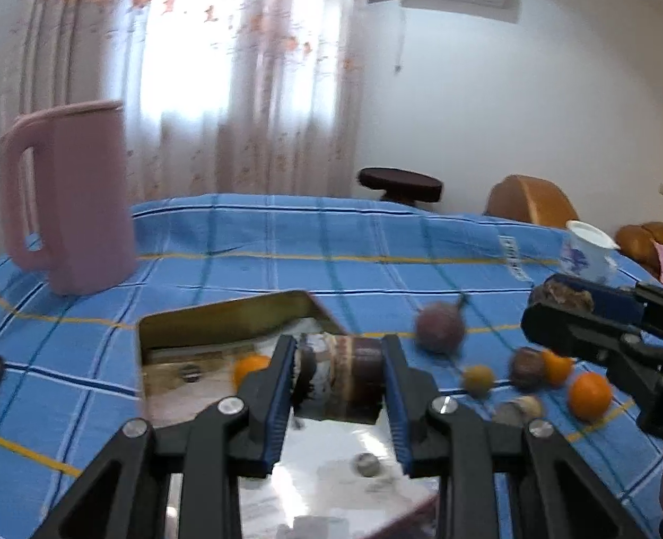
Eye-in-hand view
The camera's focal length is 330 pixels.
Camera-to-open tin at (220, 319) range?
About 252 mm

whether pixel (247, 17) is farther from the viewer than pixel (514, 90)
No

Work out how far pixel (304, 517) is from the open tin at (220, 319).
About 165 mm

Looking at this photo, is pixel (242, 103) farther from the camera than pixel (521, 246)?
Yes

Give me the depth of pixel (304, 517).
About 141 mm

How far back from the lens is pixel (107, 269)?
About 313 mm

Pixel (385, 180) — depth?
About 2071 mm

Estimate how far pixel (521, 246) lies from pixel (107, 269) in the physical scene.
About 614 mm

